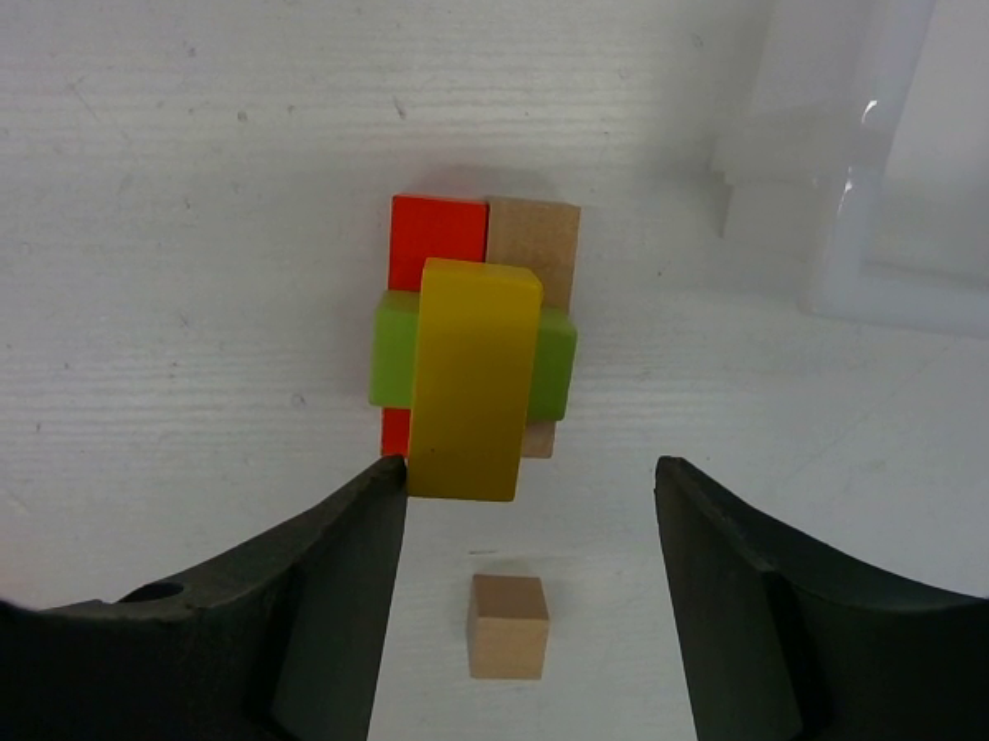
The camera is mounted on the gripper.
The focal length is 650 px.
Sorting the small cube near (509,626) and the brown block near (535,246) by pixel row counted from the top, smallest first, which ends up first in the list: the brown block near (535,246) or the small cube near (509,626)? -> the brown block
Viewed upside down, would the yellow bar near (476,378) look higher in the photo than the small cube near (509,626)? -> no
